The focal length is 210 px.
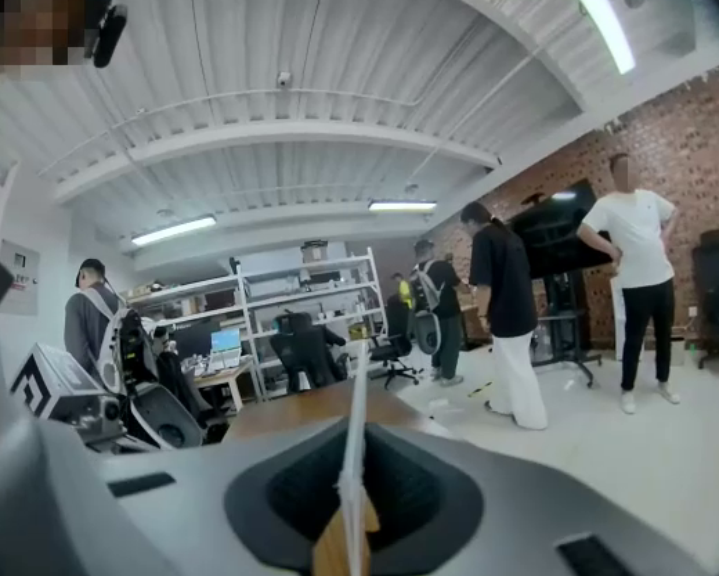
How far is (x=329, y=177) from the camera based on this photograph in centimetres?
263.6

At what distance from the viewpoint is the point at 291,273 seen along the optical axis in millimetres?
2937

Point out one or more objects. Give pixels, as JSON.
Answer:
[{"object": "card", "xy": [353, 456]}]

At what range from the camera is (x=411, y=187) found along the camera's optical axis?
257.5 centimetres

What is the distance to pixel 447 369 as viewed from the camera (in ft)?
6.600

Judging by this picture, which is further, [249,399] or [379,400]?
[249,399]

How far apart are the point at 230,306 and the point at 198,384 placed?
1.431m

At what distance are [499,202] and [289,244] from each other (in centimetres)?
334.4

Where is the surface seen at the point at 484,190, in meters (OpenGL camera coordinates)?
(1.894, 1.524, -2.800)

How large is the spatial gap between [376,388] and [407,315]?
1.861 metres

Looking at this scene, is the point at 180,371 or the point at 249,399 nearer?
the point at 180,371

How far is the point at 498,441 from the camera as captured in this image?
98.8 cm

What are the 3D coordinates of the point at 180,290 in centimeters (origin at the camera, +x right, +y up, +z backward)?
(-238.8, 2.3, -229.3)

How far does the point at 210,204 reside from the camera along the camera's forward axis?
7.828 feet

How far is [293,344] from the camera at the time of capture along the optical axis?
5.209 feet

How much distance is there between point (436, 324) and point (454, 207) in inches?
97.70

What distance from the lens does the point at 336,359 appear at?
6.342 ft

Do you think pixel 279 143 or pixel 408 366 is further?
pixel 408 366
